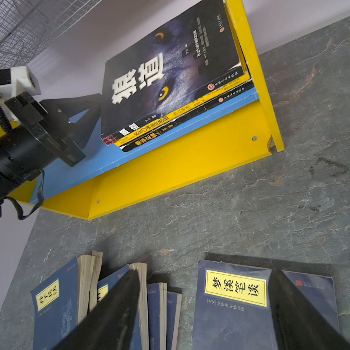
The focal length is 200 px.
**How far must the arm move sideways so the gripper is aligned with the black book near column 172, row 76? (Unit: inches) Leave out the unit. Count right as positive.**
-1.4

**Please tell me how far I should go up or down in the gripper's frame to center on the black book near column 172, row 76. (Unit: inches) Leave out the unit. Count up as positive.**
+2.9

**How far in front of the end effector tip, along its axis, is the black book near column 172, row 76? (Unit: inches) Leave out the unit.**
8.5

